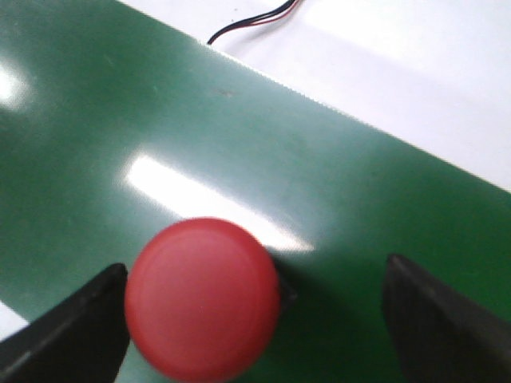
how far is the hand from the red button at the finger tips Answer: 32 millimetres
